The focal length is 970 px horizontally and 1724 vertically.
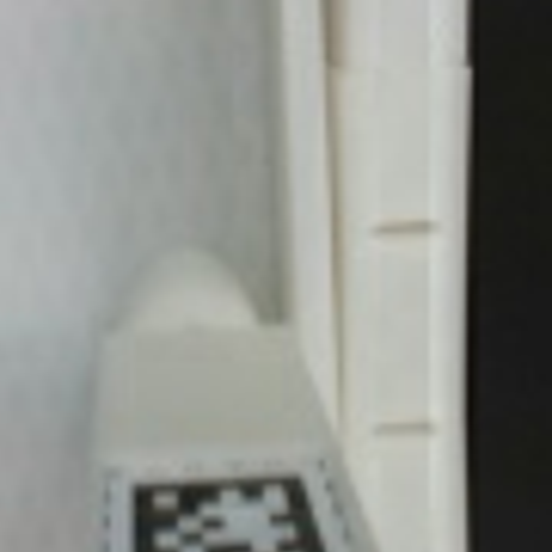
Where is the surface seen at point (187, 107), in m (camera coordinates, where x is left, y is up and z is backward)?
(0.017, 0.018, -0.187)

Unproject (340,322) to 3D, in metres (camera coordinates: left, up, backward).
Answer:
(-0.011, -0.004, -0.169)

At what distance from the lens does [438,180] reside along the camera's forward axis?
6.56 inches

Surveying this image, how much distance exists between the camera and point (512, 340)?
20.3cm

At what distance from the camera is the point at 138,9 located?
0.184 meters

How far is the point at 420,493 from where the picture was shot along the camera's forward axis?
0.564 feet

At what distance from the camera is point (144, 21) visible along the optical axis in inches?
7.24

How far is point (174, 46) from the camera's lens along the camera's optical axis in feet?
0.607

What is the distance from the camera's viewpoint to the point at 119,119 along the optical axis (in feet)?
0.607

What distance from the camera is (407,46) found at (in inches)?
6.46

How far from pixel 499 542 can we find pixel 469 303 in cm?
3.0

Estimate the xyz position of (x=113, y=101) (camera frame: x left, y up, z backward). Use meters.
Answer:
(0.031, 0.019, -0.185)

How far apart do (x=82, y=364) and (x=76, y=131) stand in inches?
1.02

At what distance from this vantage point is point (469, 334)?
20.1 centimetres
